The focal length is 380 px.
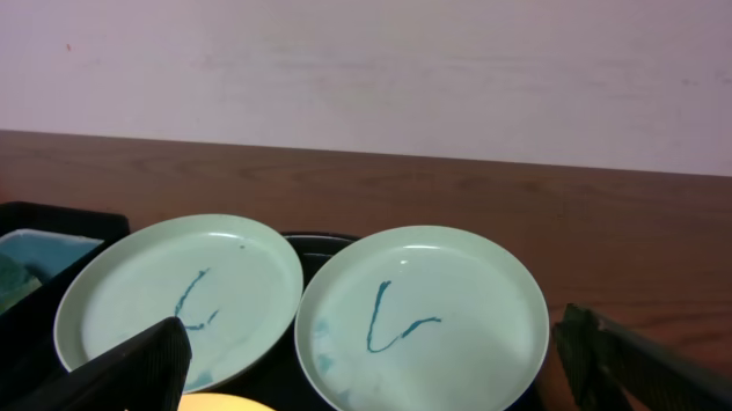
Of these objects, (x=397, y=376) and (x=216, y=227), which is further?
(x=216, y=227)

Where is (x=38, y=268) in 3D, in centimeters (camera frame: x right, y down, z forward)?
(-33.4, 6.4, 37.7)

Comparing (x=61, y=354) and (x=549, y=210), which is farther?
(x=549, y=210)

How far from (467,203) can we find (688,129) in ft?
1.103

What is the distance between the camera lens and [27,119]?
742 mm

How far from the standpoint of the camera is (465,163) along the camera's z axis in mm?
581

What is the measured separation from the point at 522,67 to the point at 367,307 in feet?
1.334

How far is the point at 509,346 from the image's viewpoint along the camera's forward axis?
256 millimetres

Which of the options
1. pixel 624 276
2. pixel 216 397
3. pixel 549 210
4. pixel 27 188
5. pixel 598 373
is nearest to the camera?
pixel 598 373

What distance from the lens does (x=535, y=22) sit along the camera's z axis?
0.489 metres

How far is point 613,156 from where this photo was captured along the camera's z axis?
553 millimetres

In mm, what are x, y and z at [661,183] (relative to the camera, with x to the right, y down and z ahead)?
(405, -30, 512)

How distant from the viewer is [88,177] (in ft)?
1.871

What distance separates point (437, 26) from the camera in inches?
20.17

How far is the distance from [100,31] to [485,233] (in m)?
0.692

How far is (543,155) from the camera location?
22.42 inches

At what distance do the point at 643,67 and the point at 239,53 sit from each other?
1.888 ft

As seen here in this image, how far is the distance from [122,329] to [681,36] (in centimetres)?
68.5

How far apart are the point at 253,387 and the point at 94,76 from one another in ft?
2.209

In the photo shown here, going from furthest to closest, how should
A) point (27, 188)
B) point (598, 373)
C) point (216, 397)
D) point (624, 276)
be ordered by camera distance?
1. point (27, 188)
2. point (624, 276)
3. point (216, 397)
4. point (598, 373)

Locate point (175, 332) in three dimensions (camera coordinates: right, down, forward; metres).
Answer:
(-0.046, 0.031, 0.090)

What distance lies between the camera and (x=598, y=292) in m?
0.341

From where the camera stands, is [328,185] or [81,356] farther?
[328,185]
